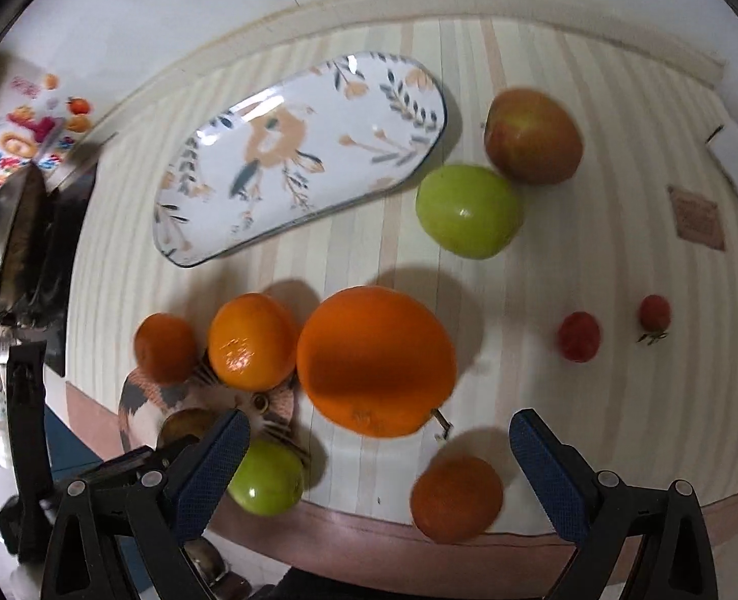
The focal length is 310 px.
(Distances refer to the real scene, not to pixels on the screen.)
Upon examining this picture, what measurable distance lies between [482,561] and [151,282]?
39.1 cm

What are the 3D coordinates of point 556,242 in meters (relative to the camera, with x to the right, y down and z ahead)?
(0.124, -0.040, 0.181)

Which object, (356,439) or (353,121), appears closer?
(356,439)

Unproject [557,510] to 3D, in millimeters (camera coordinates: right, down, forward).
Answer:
(52, 58, 61)

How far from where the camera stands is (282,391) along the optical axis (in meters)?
0.21

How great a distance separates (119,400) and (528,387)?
0.41 meters

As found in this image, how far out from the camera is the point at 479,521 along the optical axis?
0.13 metres

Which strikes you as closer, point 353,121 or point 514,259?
point 514,259

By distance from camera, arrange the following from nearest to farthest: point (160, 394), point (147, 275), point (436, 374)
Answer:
point (436, 374), point (160, 394), point (147, 275)

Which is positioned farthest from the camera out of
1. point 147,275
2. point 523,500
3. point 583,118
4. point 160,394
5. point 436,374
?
point 147,275

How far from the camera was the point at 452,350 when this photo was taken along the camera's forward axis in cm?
14.6

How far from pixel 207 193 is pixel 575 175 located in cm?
31.2

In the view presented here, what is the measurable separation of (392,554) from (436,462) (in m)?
0.08

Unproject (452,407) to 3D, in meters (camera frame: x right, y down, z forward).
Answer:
(0.052, 0.067, 0.183)

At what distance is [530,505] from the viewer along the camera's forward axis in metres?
0.16

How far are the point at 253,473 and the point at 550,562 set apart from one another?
0.22 meters

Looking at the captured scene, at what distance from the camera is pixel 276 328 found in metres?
0.18

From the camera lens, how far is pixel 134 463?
12.6cm

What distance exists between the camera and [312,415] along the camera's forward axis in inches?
8.07

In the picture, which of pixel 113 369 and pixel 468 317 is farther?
pixel 113 369

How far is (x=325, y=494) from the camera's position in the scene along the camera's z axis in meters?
0.19

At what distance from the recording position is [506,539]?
154 mm

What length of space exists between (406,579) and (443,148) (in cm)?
32.6
